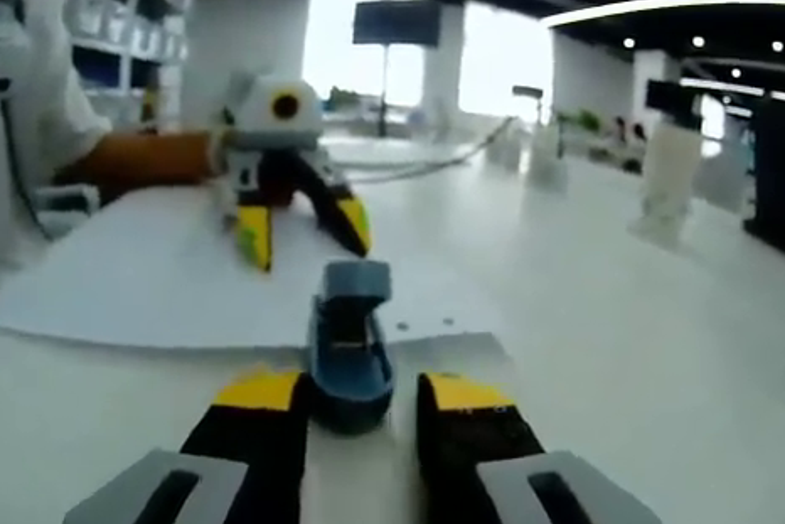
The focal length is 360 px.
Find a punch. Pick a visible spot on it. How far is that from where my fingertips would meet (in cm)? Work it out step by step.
Where the fingertips would meet: pixel (386, 358), depth ≈ 12.8 cm
Punch: pixel (352, 332), depth ≈ 11.7 cm
Ahead = object depth - fingertip depth = 11.7 - 12.8 = -1.1 cm
Right of the fingertips ≈ -1.3 cm
Down from the fingertips ≈ -1.4 cm
Distance = sqrt(ahead^2 + right^2 + down^2) = sqrt((-1.1)^2 + (-1.3)^2 + (-1.4)^2) = 2.2 cm
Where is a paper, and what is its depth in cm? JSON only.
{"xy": [167, 283], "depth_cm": 19.4}
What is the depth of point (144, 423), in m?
0.096
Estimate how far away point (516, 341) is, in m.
0.159
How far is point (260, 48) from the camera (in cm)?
428.2
